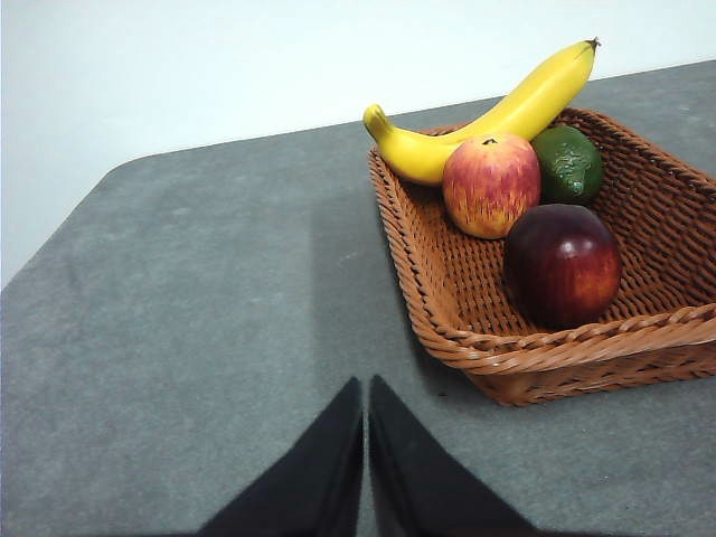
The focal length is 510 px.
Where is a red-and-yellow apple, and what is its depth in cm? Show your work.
Pixel: (490, 173)
Endpoints: (491, 135), (491, 237)
Apparent size = 237 - 135 = 102 px
Actual size: about 7.2 cm
Distance = focal length * actual size / apparent size = 510 * 7.2 / 102 = 36.0 cm
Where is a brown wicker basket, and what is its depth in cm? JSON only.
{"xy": [655, 336], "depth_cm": 20.4}
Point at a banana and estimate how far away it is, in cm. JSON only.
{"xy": [416, 156], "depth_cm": 39.2}
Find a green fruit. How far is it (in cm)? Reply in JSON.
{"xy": [571, 161], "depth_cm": 36.8}
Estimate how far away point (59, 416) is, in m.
0.298
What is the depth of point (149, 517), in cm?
23.5
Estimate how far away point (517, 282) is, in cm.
29.0
